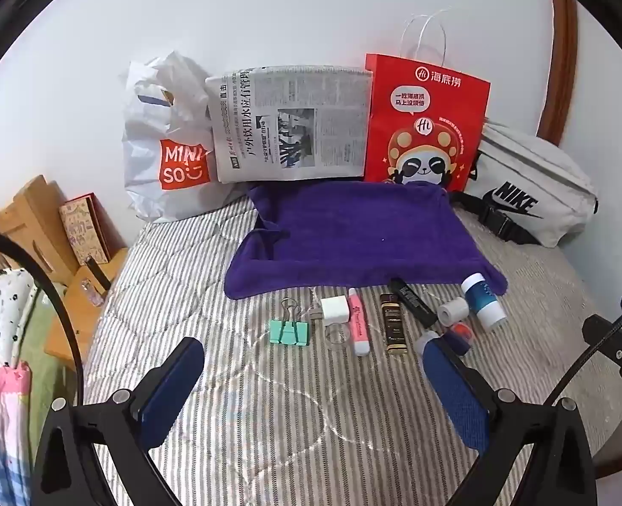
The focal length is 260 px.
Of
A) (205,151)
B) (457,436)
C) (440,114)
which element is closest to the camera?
(457,436)

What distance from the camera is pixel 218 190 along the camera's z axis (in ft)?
1.407

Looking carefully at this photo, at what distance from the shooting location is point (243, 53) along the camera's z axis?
377 millimetres

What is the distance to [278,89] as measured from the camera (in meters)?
0.360

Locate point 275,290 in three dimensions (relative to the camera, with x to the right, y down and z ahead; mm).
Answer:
(-46, 48, 332)

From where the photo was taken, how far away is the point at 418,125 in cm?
39.8

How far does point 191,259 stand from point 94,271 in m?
0.383

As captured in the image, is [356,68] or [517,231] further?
[517,231]

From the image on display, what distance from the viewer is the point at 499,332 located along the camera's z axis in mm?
272

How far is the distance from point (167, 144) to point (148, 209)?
13.7 cm

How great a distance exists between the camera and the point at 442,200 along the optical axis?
43.4 cm

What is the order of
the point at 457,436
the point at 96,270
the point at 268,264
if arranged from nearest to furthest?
the point at 457,436 → the point at 268,264 → the point at 96,270

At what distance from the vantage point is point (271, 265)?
0.315 m

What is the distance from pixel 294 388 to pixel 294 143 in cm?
36.6

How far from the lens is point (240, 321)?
0.978ft

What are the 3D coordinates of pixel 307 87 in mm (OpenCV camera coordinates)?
(-6, -268, 362)

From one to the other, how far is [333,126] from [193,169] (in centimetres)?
24.0

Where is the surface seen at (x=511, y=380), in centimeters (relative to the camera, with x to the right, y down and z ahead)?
(24.3, 15.1, 21.8)

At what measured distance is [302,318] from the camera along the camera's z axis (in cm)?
30.3

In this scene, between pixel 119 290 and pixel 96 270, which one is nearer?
pixel 119 290

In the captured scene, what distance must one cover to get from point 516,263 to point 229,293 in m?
0.476

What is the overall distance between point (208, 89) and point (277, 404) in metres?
0.448
